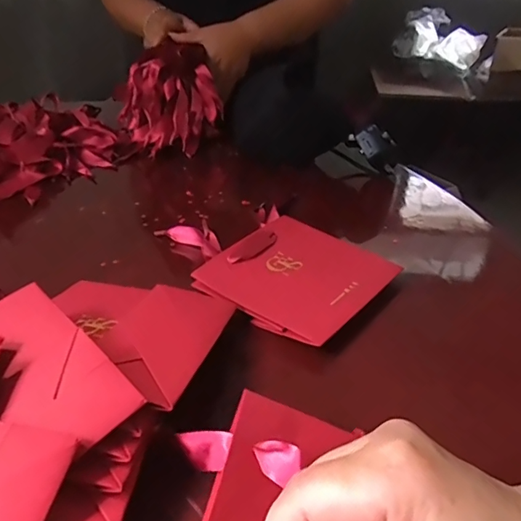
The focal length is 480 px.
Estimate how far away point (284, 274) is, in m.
0.420
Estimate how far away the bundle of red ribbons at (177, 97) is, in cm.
75.7
